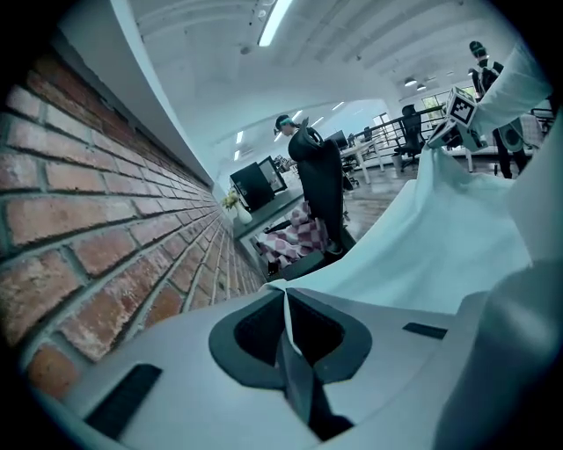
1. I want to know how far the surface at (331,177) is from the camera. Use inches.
I'd say 20.0 in.
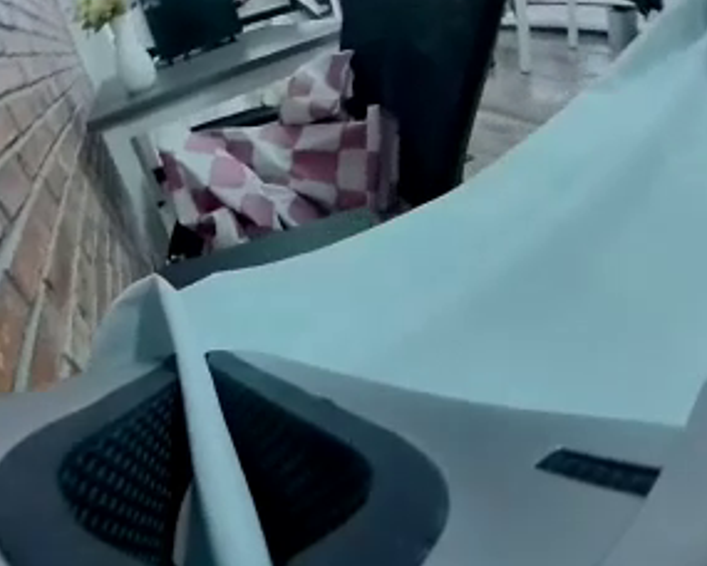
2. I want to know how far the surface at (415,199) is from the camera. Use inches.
I'd say 22.9 in.
